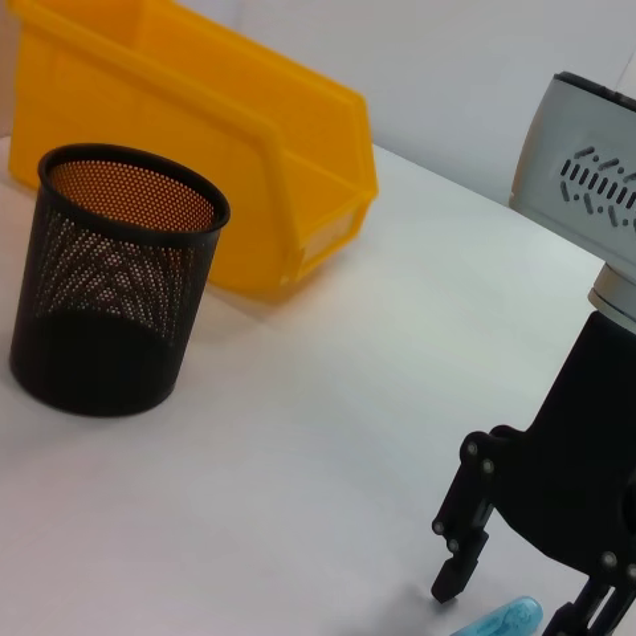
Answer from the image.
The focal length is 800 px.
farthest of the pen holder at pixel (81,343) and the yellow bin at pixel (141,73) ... The yellow bin.
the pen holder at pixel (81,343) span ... 13 cm.
